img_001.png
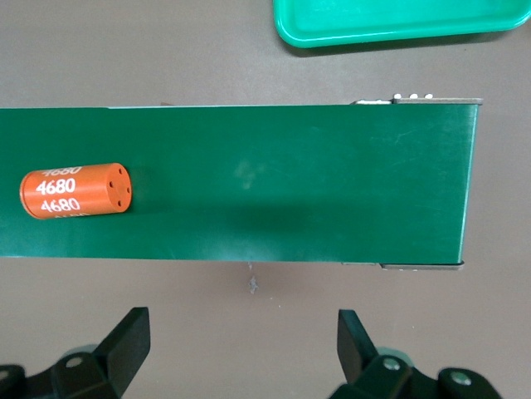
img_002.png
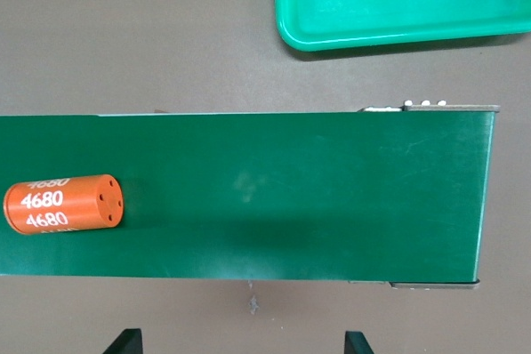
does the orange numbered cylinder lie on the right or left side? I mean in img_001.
Left.
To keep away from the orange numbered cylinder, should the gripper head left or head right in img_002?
Right.
